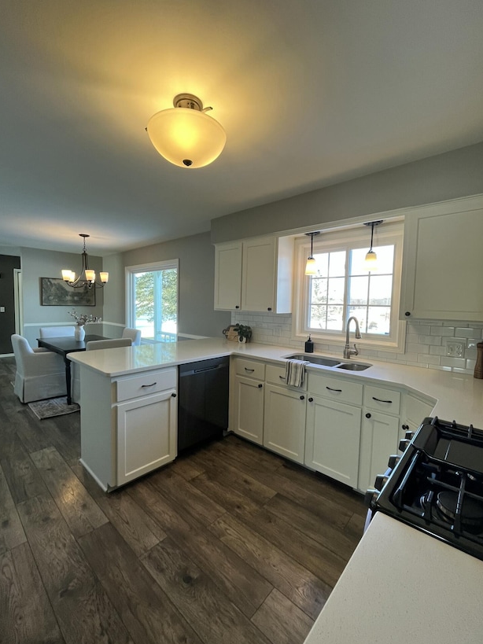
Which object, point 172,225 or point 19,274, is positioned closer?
point 172,225

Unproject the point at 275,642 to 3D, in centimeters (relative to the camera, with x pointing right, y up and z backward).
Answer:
(14, -133, -114)

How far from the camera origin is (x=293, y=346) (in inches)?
117

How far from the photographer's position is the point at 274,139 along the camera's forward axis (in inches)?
67.7

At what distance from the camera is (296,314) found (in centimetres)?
295

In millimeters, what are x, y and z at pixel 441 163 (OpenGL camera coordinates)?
(1325, 1050, -1825)

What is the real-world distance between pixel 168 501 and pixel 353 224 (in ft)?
8.39

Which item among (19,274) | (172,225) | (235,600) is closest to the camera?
(235,600)

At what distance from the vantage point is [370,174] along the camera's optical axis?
2.12 meters

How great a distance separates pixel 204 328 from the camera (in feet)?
13.3

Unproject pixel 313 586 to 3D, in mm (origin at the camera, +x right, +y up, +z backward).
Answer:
(359, -1317, -1367)

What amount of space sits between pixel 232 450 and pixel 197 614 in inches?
54.1

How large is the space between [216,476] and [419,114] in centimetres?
269

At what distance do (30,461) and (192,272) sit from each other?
2884 millimetres

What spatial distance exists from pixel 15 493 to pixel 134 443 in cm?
87

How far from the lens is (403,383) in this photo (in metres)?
1.75

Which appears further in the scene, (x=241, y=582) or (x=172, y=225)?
(x=172, y=225)

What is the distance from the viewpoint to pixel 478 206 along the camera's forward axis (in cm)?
169

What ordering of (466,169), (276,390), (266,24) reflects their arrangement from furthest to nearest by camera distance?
(276,390)
(466,169)
(266,24)

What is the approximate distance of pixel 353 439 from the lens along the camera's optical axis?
1.99 meters

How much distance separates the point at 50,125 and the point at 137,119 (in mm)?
546

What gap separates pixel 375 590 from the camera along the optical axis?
0.47 metres
